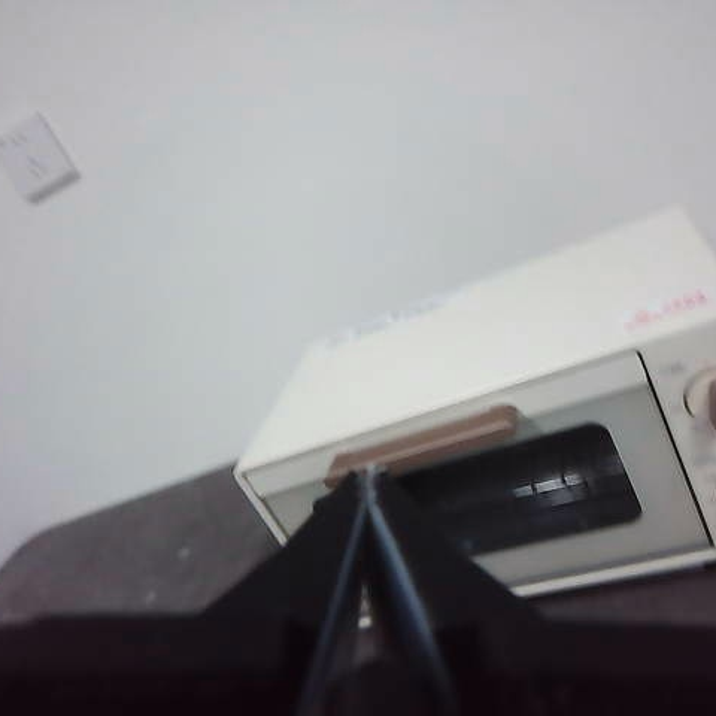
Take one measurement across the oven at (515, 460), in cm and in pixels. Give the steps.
Real size ≈ 25.6 cm
Opposite edges: (466, 289), (554, 591)
Size in pixels = √((554 − 466)² + (591 − 289)²) = 315 px
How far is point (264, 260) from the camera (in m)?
0.856
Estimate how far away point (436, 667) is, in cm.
7.3
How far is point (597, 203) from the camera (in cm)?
77.5
